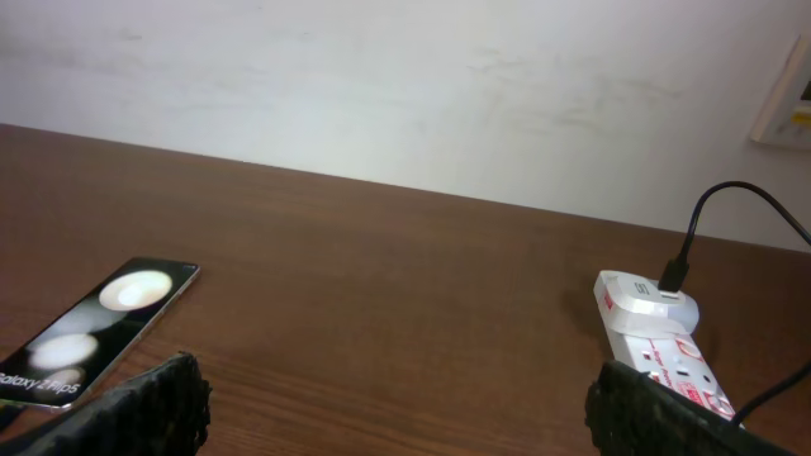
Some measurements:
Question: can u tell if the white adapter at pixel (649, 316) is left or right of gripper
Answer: The white adapter at pixel (649, 316)? right.

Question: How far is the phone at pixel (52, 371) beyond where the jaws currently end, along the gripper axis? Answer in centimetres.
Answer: Around 14.2 centimetres to go.

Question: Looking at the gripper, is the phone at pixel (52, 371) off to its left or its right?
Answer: Left, no doubt.

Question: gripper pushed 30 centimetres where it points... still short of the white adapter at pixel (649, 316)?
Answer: no

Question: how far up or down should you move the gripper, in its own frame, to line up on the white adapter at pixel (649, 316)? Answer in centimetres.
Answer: Go 13.1 centimetres down.

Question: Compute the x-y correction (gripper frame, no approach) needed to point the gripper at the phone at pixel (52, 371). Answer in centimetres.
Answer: Shift 24.4 centimetres left and 13.8 centimetres down.

